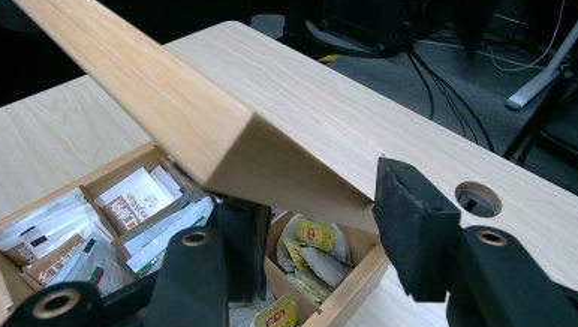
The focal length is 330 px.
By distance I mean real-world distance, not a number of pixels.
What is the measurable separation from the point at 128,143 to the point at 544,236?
48.8 centimetres

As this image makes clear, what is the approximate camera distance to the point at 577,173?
1212 mm

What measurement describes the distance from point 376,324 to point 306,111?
28.5cm

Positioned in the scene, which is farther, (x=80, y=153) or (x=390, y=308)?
(x=80, y=153)

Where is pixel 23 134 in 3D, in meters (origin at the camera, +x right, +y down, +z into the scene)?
(-0.348, -0.038, 0.428)

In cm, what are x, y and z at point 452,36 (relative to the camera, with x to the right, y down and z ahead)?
(96.9, -74.8, 189.2)

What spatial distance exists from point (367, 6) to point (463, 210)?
1537 mm

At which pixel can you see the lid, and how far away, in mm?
(225, 132), 49 mm

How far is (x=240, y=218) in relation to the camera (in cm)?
7.2

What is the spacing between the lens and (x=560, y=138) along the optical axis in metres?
0.765

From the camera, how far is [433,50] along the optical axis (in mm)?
1828

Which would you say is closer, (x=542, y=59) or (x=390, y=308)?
(x=390, y=308)

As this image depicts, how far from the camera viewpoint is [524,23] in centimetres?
182.1

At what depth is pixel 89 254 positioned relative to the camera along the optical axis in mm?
222

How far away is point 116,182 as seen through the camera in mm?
296

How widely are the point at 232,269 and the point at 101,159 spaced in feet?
1.274

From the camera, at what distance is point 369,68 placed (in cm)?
169.5
